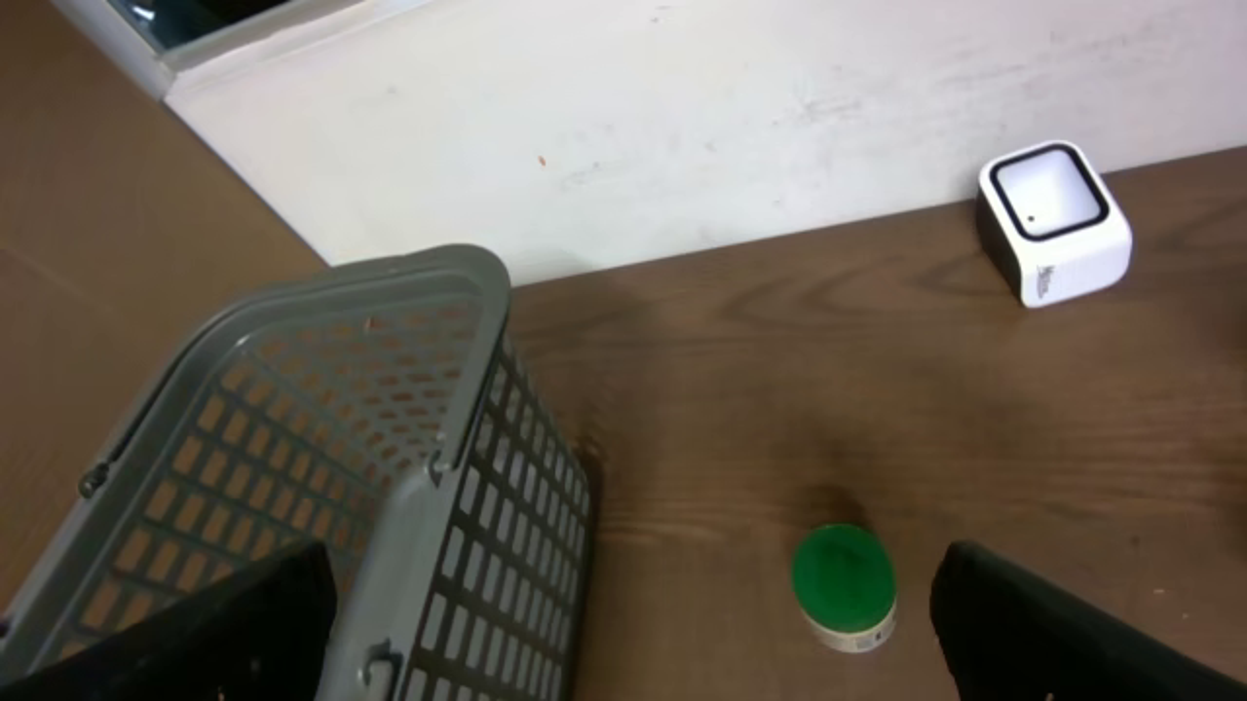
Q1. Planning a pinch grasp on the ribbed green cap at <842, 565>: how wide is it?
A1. About 0.062 meters.

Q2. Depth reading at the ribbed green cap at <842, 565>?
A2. About 0.415 meters.

